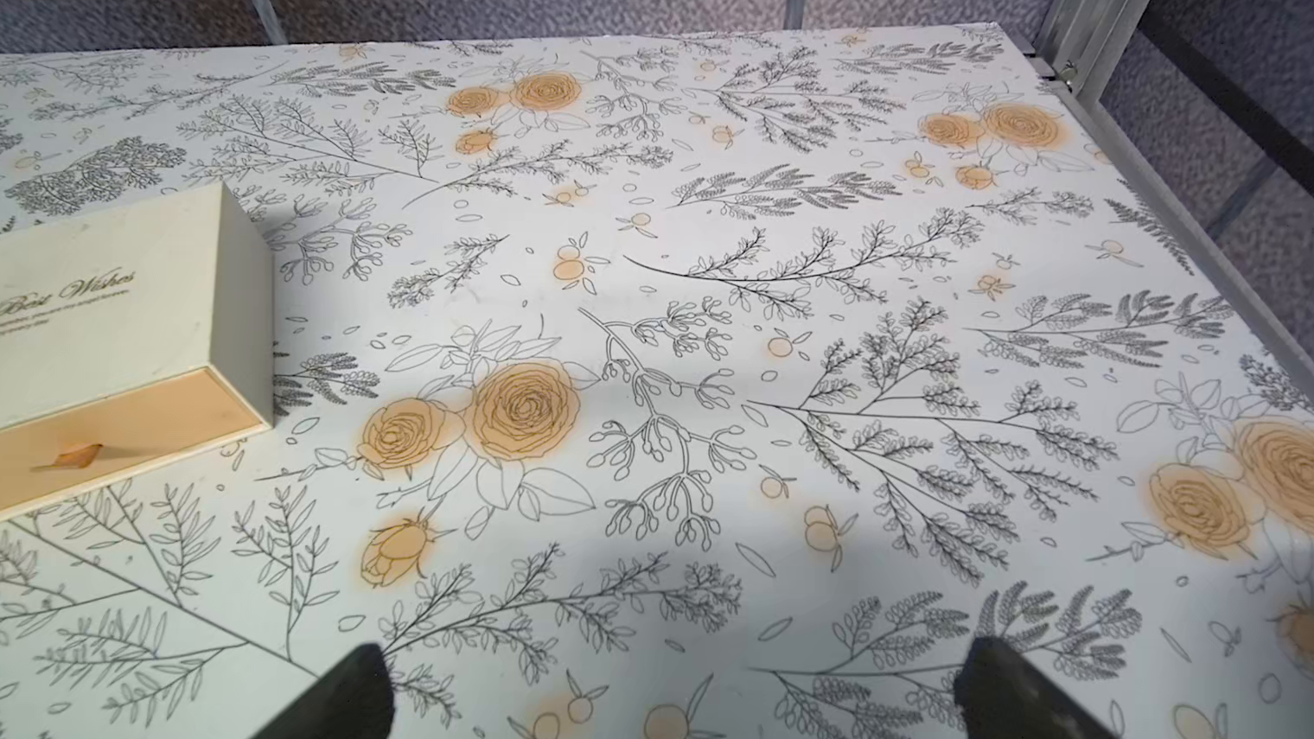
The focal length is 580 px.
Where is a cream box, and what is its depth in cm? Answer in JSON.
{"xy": [73, 357], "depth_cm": 17.5}
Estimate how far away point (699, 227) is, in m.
0.260
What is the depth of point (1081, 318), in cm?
22.6
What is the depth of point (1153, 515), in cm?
17.8
